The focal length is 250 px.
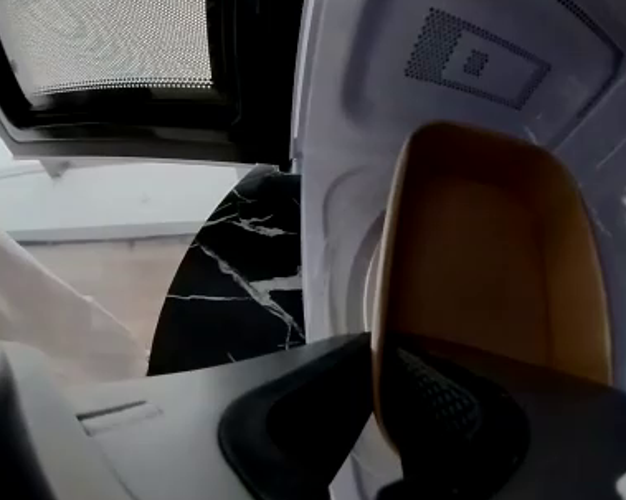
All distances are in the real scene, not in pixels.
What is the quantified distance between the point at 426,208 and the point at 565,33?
181 mm

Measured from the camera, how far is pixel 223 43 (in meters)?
0.134

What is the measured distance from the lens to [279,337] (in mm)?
183

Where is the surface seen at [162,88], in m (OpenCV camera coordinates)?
(-0.125, -0.119, 0.166)

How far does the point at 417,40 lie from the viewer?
0.411 feet

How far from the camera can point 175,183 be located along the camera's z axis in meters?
0.930

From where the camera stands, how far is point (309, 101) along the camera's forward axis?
6.35 inches

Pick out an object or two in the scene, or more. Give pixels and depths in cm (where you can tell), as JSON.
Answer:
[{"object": "microwave", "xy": [509, 12], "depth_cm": 8.6}, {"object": "door", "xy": [114, 28]}, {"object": "amber food container", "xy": [493, 243], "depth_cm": 13.0}]

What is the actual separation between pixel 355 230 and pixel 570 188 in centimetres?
15.0

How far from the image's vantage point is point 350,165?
0.628 feet

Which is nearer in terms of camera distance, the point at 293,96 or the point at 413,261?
the point at 413,261

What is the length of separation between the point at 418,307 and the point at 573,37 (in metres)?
0.234

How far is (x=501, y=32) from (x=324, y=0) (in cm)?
13.2

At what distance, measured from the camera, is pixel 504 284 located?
0.125 m

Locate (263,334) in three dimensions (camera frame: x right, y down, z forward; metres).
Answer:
(-0.037, 0.061, 0.183)

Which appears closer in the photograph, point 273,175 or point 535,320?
point 535,320

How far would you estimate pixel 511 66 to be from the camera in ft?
0.415

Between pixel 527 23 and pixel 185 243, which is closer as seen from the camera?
pixel 527 23
